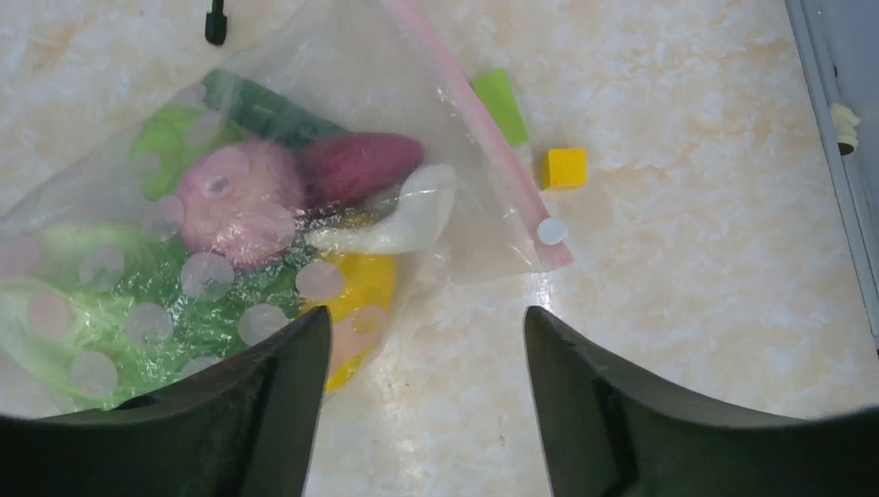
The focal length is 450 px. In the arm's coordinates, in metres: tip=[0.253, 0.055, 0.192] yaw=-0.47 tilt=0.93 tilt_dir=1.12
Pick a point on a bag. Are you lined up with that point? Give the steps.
Bag: pixel (318, 185)
Where the gripper would land, going straight down: (440, 294)
Gap right in the image ≈ -0.067 m
Gap up in the image ≈ 0.064 m
Image right, in the arm's axes = (cos(yaw), sin(yaw)) = (cos(-0.47), sin(-0.47)) = (0.892, -0.453)
Image up, in the arm's axes = (-sin(yaw), cos(yaw)) = (0.453, 0.892)
Move = gap right × image right + gap up × image up = -0.067 × (0.892, -0.453) + 0.064 × (0.453, 0.892) = (-0.031, 0.087) m
Goal = tip + move = (0.253, 0.055) + (-0.031, 0.087) = (0.222, 0.142) m
Length of the move = √((-0.031)² + 0.087²) = 0.092 m
Lined up (within 0.02 m)? 0.092 ≥ 0.02, so no
